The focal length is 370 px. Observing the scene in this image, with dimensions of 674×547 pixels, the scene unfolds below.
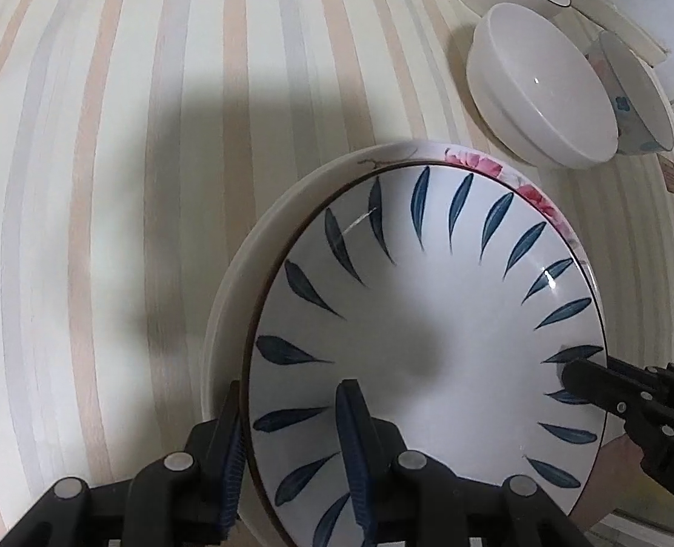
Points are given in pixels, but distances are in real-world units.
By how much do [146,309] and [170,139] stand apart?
0.270 ft

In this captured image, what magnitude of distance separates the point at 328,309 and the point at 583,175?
0.241 metres

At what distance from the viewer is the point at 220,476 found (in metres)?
0.072

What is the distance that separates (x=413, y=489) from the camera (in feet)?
0.229

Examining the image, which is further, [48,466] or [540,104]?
[540,104]

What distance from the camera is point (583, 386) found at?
0.532 feet

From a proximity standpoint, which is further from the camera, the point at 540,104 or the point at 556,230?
the point at 540,104

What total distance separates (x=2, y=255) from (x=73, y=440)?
9.8 centimetres

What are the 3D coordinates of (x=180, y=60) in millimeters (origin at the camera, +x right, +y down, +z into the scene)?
(-81, -117, 168)

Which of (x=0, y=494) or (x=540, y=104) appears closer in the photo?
(x=0, y=494)

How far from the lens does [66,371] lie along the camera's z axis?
0.438ft

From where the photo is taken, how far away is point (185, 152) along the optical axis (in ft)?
0.535

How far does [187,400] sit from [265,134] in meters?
0.132

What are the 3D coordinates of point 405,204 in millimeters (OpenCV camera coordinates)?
(31, -31, 164)

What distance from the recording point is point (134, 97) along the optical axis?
0.159 meters

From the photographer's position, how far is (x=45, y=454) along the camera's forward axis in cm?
12.4

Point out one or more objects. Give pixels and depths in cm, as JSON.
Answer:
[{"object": "leaf-patterned plate", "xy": [423, 343], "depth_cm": 17.3}, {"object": "striped desk", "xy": [47, 185], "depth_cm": 14.1}]

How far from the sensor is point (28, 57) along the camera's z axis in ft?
0.462
